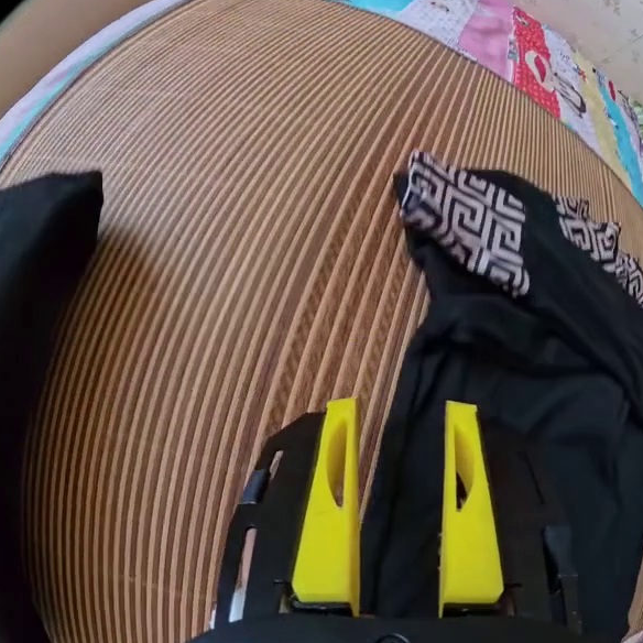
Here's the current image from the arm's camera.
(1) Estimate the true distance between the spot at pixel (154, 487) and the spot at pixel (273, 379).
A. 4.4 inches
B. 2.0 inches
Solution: A
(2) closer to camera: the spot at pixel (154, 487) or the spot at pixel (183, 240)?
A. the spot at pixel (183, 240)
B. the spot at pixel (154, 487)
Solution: B
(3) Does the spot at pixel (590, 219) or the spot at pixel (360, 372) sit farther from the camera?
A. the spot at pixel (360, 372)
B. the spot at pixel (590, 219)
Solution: B
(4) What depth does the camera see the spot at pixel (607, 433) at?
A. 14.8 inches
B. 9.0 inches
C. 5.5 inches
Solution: B
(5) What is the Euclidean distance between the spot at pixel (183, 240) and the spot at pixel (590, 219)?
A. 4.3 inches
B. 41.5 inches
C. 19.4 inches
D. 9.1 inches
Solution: C
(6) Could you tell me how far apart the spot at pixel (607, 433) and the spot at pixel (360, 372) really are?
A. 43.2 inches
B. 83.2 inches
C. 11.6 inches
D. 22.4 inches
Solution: C
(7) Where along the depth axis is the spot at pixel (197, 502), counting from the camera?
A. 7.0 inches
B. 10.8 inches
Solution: A
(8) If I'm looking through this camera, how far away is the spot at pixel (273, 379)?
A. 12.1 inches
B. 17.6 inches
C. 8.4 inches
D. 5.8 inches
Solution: C
